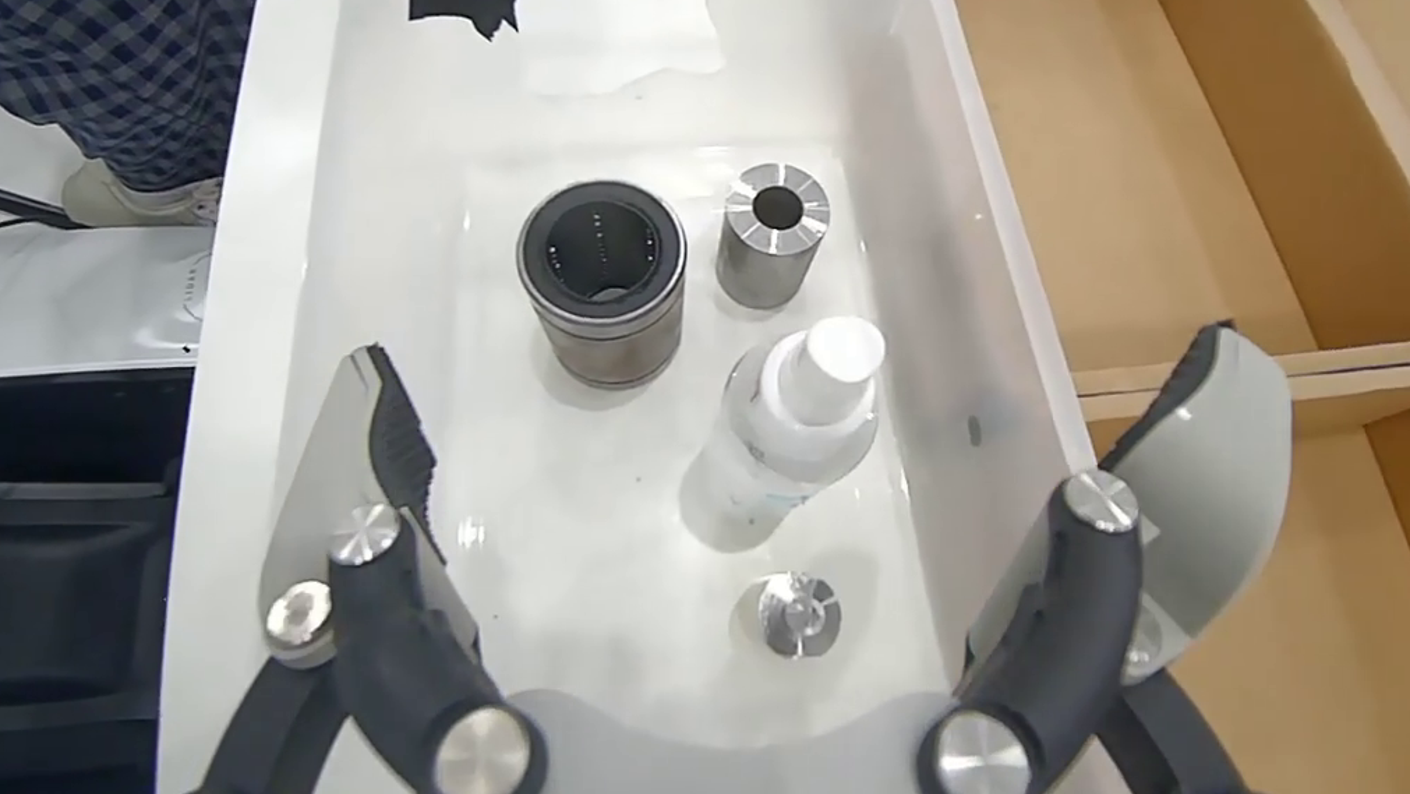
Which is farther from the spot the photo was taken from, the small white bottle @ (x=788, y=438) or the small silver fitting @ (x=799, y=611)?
The small silver fitting, by depth.
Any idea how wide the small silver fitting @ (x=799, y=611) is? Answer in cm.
Maybe 2.5 cm.
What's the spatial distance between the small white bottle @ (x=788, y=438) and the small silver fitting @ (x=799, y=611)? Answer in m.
Looks like 0.076 m.
